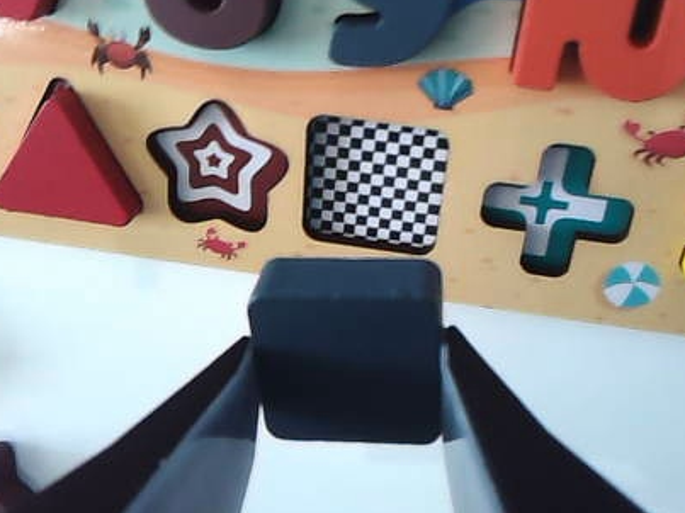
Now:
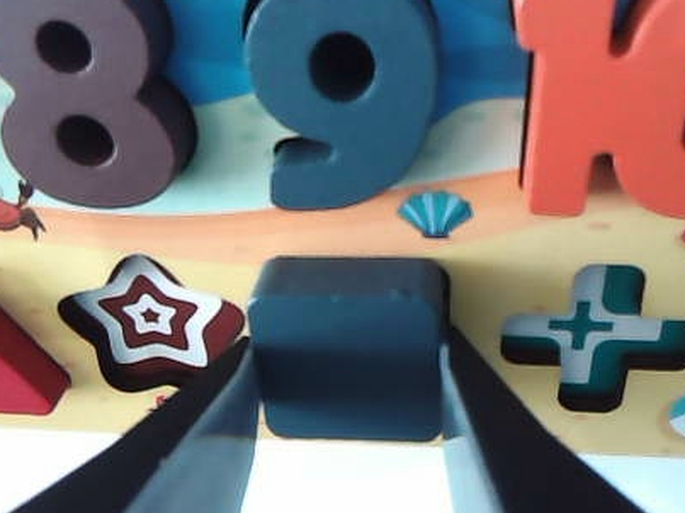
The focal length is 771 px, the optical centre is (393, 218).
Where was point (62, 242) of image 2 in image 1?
[161, 82]
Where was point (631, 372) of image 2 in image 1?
[577, 242]
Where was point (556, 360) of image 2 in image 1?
[523, 229]
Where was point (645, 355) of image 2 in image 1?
[590, 231]
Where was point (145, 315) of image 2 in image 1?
[209, 159]
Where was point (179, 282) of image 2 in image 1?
[242, 131]
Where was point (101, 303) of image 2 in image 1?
[177, 145]
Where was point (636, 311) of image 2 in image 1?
[586, 191]
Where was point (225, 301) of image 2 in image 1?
[275, 150]
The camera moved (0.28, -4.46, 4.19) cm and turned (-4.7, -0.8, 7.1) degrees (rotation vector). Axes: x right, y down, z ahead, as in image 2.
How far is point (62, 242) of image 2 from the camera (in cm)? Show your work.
Same point in image 1: (161, 82)
Lens distortion: small
Corrected for the turn = (161, 82) rotated by (4.7, 0.8, -7.1) degrees = (150, 46)
Parallax in y = 46 - 242 = -196 px
Pixels from centre = 46 - 218 = -172 px
Depth = (focal length · move down - pixels from centre · move ahead) / parallax = (771 · (-4.46) - (-172) · 4.19) / (-196) = (-3438.66 - (-720.68)) / (-196) = -2717.98 / (-196) = 13.9 cm
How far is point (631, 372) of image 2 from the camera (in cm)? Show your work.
Same point in image 1: (577, 242)
Lens distortion: small
Corrected for the turn = (577, 242) rotated by (4.7, 0.8, -7.1) degrees = (586, 155)
Parallax in y = 155 - 372 = -217 px
Pixels from centre = 155 - 218 = -63 px
Depth = (focal length · move down - pixels from centre · move ahead) / parallax = (771 · (-4.46) - (-63) · 4.19) / (-217) = (-3438.66 - (-263.97)) / (-217) = -3174.69 / (-217) = 14.6 cm
